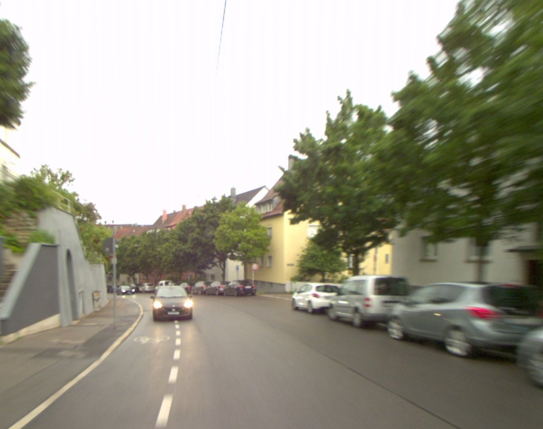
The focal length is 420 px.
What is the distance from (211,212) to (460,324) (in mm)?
36843

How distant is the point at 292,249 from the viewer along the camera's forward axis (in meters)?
39.6

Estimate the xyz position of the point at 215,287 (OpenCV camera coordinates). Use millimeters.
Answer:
(-5922, 7305, 41042)

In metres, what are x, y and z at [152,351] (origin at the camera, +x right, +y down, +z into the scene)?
(-2.94, 3.32, 9.46)

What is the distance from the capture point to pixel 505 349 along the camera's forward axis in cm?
844

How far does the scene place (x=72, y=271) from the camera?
15.6 metres

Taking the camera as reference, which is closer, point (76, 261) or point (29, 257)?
point (29, 257)

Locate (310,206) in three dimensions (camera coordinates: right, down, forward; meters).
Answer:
(1.77, -0.28, 22.80)

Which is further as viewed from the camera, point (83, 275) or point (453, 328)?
point (83, 275)

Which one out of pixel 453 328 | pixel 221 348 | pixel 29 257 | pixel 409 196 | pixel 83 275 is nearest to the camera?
pixel 453 328

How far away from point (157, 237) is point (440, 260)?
5318 centimetres

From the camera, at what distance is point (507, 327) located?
8.64 meters

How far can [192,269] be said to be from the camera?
60395 millimetres

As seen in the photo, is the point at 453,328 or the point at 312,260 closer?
the point at 453,328

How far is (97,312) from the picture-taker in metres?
19.7

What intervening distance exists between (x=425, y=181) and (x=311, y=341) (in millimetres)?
7289

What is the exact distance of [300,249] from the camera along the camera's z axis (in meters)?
40.0

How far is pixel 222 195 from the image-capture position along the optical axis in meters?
47.4

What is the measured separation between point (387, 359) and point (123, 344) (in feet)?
21.6

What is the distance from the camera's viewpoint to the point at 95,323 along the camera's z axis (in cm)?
1551

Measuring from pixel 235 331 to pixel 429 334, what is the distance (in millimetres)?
5858

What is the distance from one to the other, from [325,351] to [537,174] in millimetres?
7712

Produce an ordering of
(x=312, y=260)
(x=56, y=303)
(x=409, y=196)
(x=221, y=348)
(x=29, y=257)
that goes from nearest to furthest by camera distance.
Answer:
(x=221, y=348), (x=29, y=257), (x=56, y=303), (x=409, y=196), (x=312, y=260)
